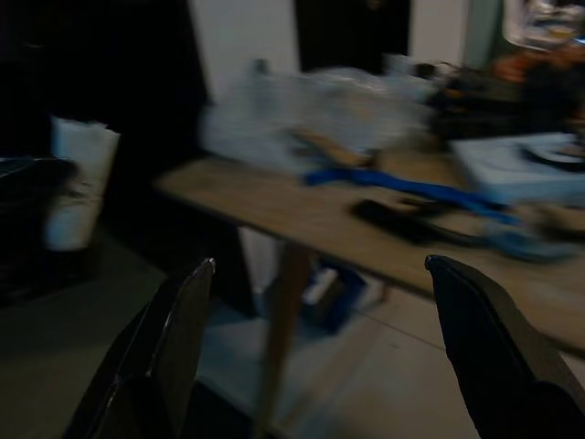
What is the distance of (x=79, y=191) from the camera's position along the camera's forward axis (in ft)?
0.742

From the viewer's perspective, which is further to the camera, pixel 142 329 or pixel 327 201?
pixel 327 201

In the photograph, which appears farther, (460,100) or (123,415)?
(460,100)

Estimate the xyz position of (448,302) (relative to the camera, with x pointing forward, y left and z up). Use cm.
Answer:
(9.5, -4.1, -2.4)

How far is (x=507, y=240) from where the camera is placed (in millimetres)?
296

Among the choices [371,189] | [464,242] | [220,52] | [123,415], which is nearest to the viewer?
[123,415]

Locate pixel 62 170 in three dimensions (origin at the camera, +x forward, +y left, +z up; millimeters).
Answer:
(202, 130, 24)

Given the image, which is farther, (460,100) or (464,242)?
(460,100)

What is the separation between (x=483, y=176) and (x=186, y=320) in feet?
1.213

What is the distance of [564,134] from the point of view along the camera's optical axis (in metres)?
0.424

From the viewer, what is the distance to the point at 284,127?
495 millimetres

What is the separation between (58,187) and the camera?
200 millimetres

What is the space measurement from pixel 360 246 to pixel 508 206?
15.3 cm

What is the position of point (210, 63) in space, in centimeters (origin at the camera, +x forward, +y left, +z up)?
(86.9, 20.0, 35.9)

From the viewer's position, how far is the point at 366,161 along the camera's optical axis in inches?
17.75

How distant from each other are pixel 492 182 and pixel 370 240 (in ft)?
0.468

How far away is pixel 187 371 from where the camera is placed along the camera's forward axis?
0.082 m

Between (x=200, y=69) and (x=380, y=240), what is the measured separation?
2.282 ft

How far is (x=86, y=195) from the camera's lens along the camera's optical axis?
232mm

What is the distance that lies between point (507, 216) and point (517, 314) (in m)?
0.300

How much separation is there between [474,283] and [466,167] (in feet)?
1.193

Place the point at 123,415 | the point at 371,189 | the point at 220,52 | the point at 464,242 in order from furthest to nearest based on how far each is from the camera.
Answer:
the point at 220,52
the point at 371,189
the point at 464,242
the point at 123,415

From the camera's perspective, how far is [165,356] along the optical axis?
71 millimetres
